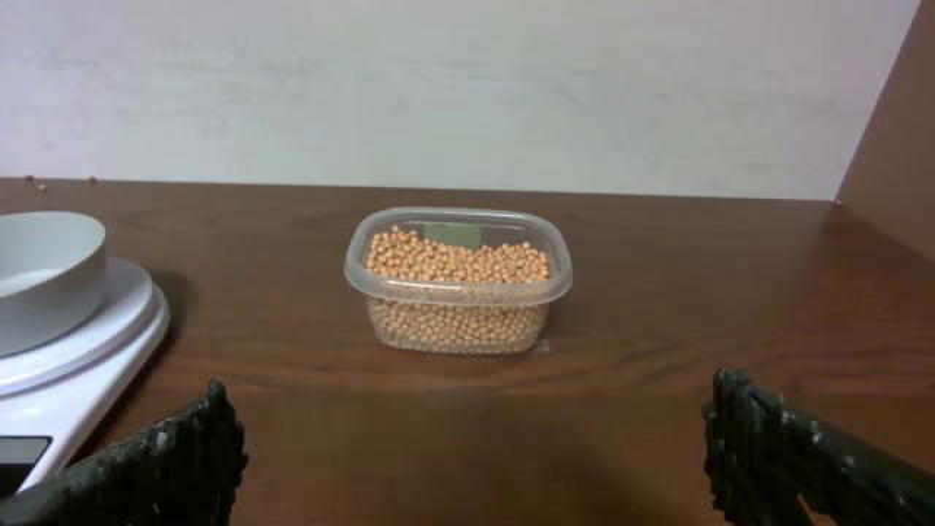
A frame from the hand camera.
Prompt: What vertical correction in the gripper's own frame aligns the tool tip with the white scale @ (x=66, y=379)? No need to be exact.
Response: For the arm to point straight at the white scale @ (x=66, y=379), its up/down shift in the gripper frame is 11 centimeters down.

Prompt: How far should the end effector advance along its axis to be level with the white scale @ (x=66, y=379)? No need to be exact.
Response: About 16 centimeters along the axis.

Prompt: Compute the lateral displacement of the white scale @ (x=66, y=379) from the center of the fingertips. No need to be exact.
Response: Looks like 24 centimeters to the left.

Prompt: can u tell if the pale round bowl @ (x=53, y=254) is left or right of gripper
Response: left

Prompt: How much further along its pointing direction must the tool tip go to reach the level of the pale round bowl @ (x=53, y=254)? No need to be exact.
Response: Looks like 23 centimeters.

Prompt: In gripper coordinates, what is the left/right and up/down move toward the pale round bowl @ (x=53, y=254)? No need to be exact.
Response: It's 30 centimeters to the left and 7 centimeters down in the gripper's frame.

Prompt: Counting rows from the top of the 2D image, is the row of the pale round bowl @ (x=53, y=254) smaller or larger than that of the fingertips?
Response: The row number is smaller for the pale round bowl @ (x=53, y=254).

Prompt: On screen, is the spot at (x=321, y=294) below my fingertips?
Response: No.

